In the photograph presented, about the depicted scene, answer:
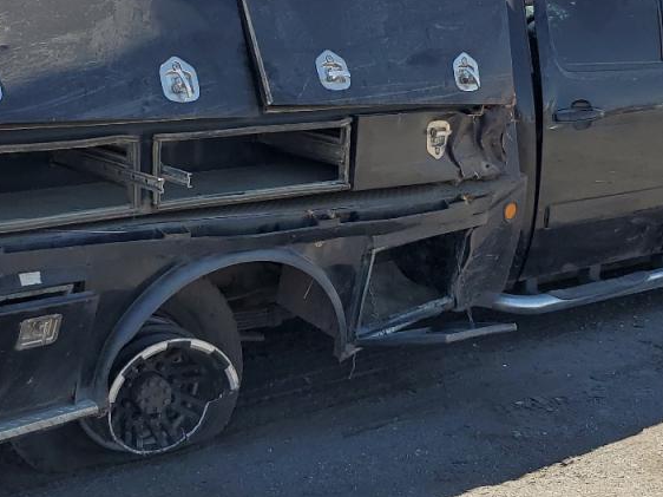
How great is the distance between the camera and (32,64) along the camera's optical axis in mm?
3529

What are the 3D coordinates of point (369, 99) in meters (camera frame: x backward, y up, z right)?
(-4.39, 0.60, 0.15)

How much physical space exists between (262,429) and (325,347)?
40.6 inches

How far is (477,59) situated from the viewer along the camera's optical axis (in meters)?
4.85

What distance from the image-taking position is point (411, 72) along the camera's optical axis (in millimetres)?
4563

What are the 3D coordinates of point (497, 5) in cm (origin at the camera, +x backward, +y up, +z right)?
(-498, 111, 76)

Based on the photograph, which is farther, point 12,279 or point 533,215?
point 533,215

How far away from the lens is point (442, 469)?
4407 mm

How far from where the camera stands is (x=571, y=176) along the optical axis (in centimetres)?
552

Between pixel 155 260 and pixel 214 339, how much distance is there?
1.68 ft

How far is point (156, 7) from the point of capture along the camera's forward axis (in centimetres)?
386

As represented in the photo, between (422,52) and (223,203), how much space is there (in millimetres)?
1152

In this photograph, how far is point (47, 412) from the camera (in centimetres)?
380

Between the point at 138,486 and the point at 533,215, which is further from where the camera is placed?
the point at 533,215

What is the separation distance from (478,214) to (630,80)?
1.28 metres

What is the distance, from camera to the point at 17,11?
353 cm

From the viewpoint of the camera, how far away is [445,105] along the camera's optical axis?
4.72 meters

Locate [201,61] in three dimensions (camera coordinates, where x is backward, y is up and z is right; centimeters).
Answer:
(-394, 68, -48)

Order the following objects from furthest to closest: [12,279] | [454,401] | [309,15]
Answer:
1. [454,401]
2. [309,15]
3. [12,279]

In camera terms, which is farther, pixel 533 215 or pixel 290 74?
pixel 533 215

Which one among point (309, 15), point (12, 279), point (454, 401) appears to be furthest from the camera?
point (454, 401)

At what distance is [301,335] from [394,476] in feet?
4.83

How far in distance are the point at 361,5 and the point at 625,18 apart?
1990 millimetres
